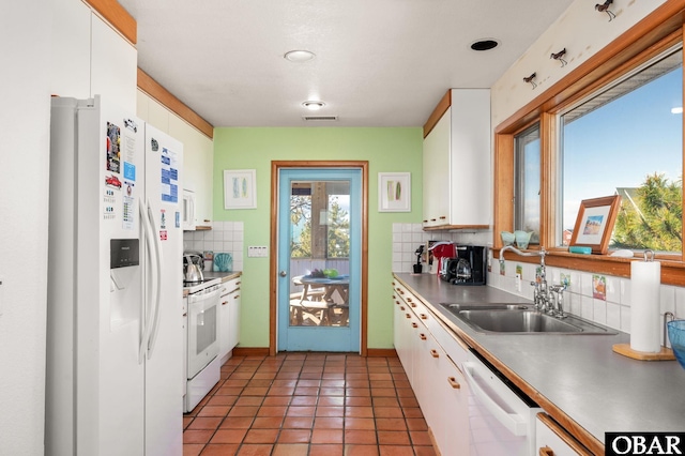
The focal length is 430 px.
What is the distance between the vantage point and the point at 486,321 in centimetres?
232

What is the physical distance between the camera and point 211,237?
4633 millimetres

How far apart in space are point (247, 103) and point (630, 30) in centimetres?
286

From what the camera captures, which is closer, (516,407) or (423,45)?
(516,407)

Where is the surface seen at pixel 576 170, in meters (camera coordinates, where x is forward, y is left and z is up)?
(2.33, -1.26, 0.31)

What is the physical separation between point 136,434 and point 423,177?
11.5 feet

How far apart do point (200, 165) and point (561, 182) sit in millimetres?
3152

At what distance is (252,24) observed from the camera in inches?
91.3

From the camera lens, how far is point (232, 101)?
3.68 m

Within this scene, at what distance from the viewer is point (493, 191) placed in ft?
10.4

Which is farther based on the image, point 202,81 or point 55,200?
point 202,81

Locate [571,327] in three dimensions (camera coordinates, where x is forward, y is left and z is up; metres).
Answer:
(1.92, -1.01, -0.44)

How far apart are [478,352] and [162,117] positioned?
281 centimetres

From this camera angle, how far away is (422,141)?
4598 mm

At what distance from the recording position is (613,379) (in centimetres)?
119

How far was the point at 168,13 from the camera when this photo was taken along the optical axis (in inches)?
87.0

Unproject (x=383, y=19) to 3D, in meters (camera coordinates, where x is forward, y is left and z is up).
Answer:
(2.26, -0.22, 1.09)

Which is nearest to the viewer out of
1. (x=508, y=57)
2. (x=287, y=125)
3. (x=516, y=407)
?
(x=516, y=407)

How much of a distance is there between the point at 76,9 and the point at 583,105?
2437 mm

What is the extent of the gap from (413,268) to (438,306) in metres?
2.12

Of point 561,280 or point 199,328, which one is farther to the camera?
point 199,328

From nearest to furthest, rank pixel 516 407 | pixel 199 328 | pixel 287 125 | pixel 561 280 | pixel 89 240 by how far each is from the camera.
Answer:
pixel 516 407
pixel 89 240
pixel 561 280
pixel 199 328
pixel 287 125

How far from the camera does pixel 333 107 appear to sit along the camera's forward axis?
12.7ft
